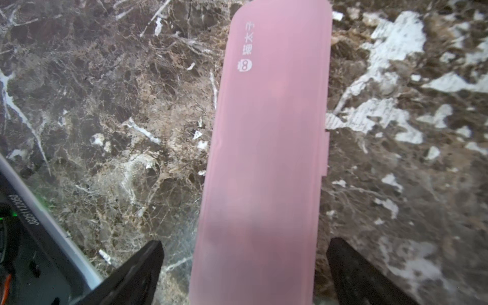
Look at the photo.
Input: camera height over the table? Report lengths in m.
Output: 0.129
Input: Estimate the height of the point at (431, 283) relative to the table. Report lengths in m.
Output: 0.000
